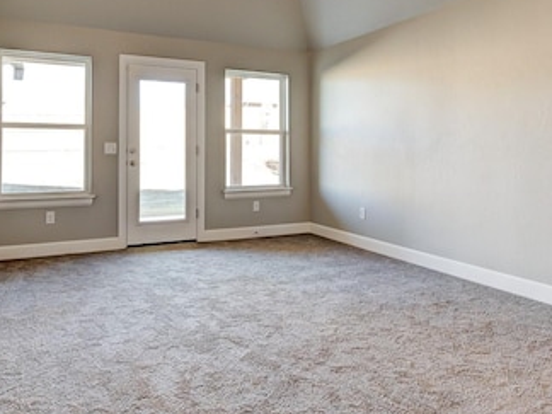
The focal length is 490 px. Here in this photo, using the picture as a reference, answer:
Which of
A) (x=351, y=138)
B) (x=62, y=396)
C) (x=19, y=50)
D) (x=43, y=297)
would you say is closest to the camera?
(x=62, y=396)

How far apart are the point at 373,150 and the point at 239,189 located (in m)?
1.71

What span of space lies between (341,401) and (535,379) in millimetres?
990

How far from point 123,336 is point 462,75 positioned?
334cm

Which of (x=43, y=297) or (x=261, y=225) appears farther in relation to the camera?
(x=261, y=225)

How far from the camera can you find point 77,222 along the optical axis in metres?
5.19

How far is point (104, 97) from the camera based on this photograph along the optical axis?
5145 mm

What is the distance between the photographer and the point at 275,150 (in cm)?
624

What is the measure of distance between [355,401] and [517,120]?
2610mm

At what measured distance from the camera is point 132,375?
2.49 m

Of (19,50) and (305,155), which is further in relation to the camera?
(305,155)

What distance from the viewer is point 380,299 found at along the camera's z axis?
12.2 feet

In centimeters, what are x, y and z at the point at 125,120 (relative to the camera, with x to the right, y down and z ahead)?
(-164, -96, 526)

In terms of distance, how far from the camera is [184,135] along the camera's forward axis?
5618mm

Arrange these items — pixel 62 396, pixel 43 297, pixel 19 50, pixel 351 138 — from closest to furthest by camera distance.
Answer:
1. pixel 62 396
2. pixel 43 297
3. pixel 19 50
4. pixel 351 138

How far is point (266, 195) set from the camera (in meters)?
6.13

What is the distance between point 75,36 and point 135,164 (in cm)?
147

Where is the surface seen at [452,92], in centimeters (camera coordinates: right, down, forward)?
(157, -103, 425)

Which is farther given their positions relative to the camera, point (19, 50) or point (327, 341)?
point (19, 50)

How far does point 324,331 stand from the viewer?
10.0 ft

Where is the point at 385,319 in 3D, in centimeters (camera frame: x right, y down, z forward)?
(71, 71, 327)

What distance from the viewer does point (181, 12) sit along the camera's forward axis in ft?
16.7

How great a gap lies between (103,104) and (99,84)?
8.7 inches
